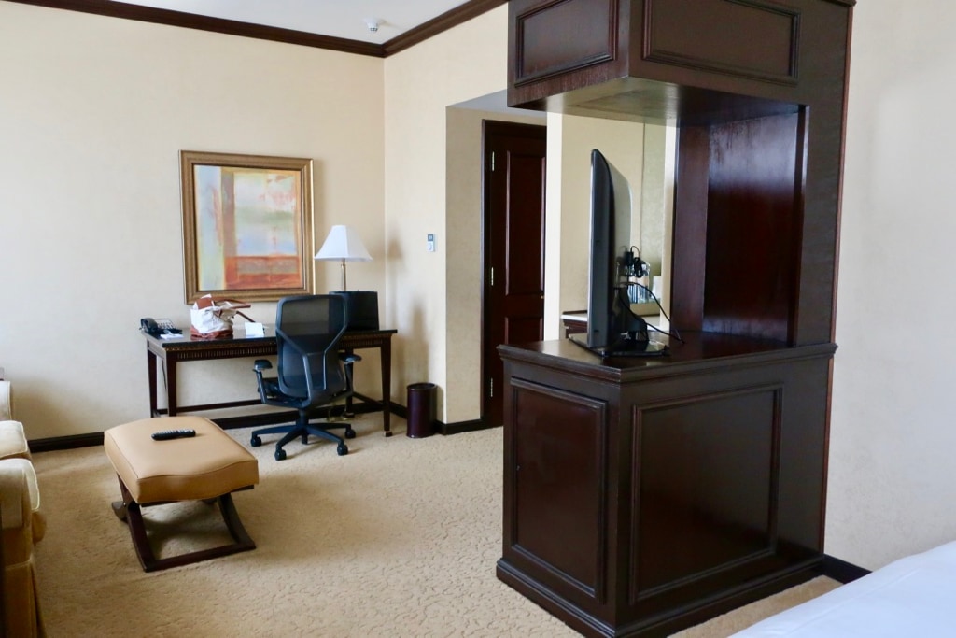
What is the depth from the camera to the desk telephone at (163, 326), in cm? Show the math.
Edge pixels: (140, 325), (182, 332)
Real size across the view ≈ 26.8 cm
Apparent size = √((182 - 140)² + (332 - 325)²) = 43 px
Focal length ≈ 720 px
Depth = focal length × real size / apparent size = 720 × 26.8 / 43 = 448.7 cm
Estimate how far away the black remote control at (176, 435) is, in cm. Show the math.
Edge pixels: (151, 437), (196, 432)
Real size across the view ≈ 20.4 cm
Apparent size = √((196 - 151)² + (437 - 432)²) = 45 px
Depth = focal length × real size / apparent size = 720 × 20.4 / 45 = 326.4 cm
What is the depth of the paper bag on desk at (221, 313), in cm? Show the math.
Edge pixels: (190, 320), (253, 320)
Real size across the view ≈ 38.5 cm
Apparent size = 253 - 190 = 63 px
Depth = focal length × real size / apparent size = 720 × 38.5 / 63 = 440.0 cm
